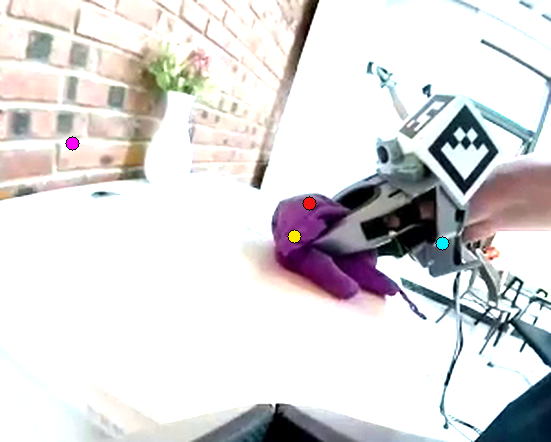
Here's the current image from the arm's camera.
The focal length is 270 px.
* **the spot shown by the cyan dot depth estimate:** 0.245 m
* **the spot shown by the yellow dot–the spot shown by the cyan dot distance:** 0.146 m
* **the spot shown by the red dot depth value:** 0.250 m
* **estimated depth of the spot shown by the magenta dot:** 0.449 m
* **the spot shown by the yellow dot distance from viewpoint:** 0.236 m
